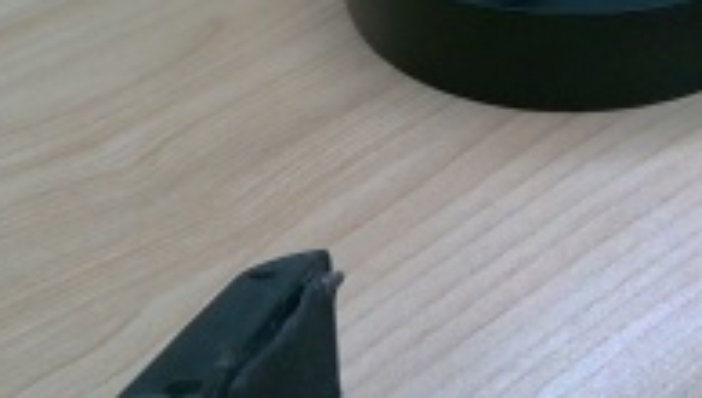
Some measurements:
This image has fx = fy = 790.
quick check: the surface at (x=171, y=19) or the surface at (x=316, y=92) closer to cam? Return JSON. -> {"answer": "surface at (x=316, y=92)"}
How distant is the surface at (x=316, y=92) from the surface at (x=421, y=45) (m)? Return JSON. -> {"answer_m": 0.034}
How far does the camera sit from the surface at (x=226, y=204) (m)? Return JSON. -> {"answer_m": 0.204}
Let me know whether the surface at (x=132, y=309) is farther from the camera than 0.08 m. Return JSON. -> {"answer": true}
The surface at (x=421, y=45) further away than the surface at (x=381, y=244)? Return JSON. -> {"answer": true}
